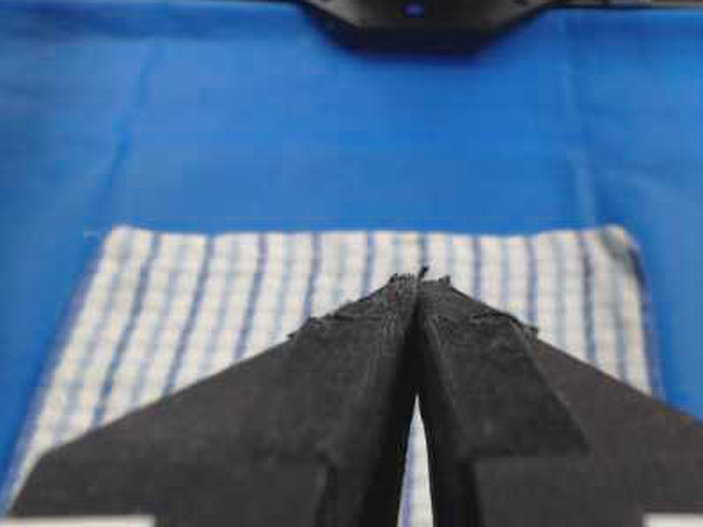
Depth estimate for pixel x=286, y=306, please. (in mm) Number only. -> 523
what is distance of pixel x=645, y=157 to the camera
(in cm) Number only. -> 60.5
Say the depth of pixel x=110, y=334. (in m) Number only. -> 0.513
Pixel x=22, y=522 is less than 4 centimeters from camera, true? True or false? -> false
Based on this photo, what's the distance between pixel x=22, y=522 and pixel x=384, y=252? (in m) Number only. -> 0.464
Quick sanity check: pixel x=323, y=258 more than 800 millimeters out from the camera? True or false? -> false
